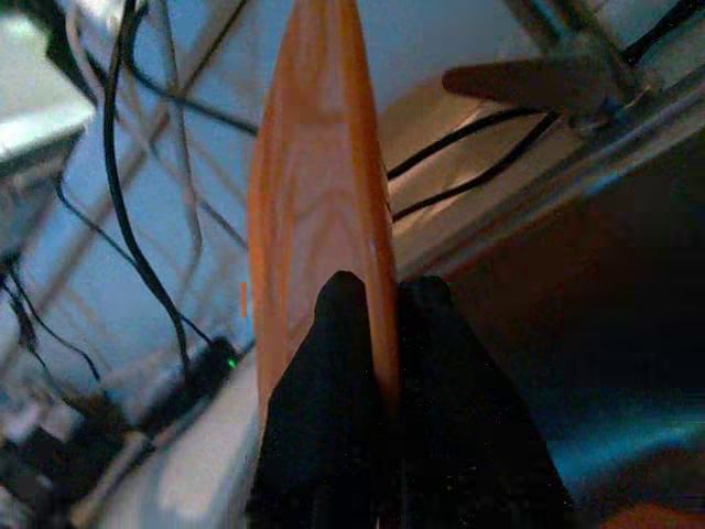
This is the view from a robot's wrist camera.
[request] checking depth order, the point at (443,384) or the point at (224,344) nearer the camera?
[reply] the point at (443,384)
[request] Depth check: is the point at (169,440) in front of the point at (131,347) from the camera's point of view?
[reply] Yes
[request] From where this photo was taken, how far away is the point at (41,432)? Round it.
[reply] About 0.53 meters from the camera.
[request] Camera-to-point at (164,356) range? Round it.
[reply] That's 0.50 meters.
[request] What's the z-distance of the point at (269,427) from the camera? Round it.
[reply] Roughly 0.06 meters from the viewpoint.
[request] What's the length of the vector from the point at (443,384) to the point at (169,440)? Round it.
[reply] Around 0.46 meters.
